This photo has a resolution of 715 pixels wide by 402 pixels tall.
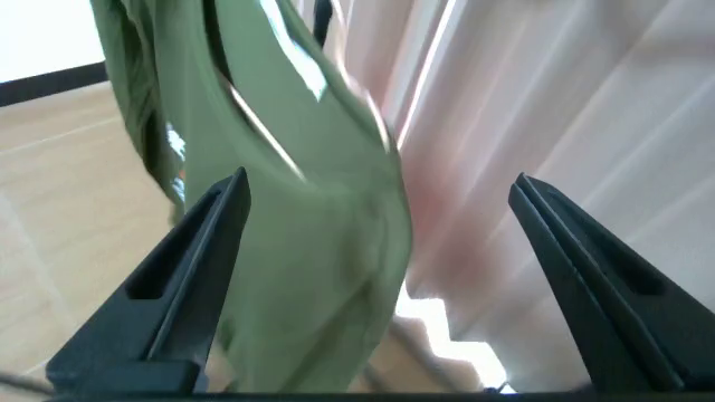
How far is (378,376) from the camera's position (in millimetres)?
1019

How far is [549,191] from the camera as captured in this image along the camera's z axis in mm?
174

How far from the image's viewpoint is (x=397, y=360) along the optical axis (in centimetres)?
105.2

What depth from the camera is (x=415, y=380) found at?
1026 millimetres

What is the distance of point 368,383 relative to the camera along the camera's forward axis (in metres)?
1.008

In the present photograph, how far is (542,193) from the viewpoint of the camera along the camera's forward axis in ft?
0.569

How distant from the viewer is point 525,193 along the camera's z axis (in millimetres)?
182
